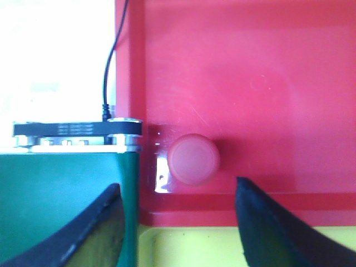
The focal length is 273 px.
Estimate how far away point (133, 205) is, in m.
0.207
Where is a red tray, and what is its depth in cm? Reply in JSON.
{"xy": [267, 84], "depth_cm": 27.3}
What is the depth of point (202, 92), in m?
0.276
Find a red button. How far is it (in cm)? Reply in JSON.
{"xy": [193, 159], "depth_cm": 19.4}
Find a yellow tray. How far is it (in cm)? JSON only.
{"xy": [189, 247], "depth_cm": 26.3}
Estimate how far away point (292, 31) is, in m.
0.276
